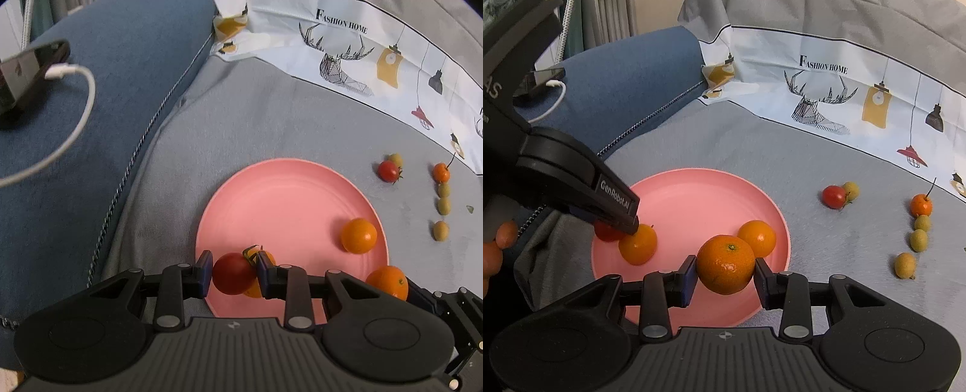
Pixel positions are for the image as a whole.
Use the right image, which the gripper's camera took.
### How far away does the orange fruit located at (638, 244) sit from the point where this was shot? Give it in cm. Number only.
21

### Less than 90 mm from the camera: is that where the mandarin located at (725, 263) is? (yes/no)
No

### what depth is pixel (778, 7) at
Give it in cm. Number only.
43

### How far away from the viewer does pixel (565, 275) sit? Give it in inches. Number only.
8

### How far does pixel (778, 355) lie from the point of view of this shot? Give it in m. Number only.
0.05

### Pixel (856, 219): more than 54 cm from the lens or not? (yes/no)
No

